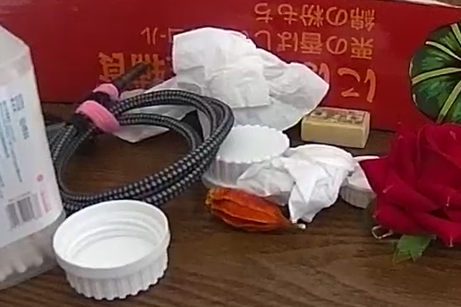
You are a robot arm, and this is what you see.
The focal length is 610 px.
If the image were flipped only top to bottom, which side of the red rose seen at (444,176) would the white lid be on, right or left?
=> left
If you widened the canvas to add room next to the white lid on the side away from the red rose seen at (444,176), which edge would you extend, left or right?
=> left
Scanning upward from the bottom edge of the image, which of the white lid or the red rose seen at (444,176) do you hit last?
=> the red rose
